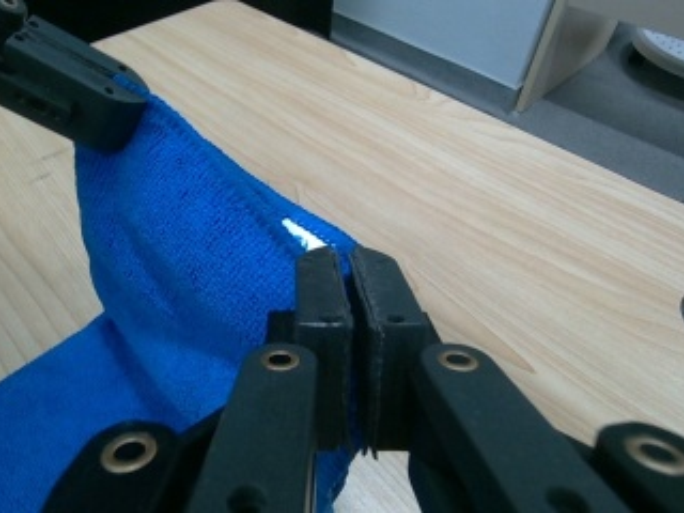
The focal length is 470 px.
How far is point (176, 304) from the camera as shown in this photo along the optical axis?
0.134 m

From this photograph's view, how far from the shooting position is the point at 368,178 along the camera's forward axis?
1.093 ft

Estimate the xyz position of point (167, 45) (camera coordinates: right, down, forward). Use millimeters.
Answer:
(-175, -211, 450)

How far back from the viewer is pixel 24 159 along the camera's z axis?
326 mm

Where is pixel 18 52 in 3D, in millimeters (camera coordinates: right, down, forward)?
(-90, -57, 121)

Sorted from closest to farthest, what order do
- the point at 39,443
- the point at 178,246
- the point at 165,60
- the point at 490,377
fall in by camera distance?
the point at 490,377 → the point at 178,246 → the point at 39,443 → the point at 165,60

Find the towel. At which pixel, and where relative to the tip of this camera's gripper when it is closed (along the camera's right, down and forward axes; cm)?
(172, 257), offset (-5.0, -0.6, 2.2)

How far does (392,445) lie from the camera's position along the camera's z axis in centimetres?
7.7

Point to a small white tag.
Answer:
[298,231]

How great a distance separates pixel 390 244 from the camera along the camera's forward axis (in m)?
0.293

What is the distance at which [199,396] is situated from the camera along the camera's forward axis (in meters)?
0.124

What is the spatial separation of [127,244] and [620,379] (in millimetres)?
239

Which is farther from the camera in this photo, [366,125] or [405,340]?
[366,125]

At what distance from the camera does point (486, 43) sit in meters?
1.422

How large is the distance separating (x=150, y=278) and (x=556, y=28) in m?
1.463

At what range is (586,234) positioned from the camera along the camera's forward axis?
1.015ft

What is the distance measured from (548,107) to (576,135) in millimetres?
149

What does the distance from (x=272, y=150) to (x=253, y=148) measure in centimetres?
1.5

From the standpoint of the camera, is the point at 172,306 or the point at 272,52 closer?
the point at 172,306
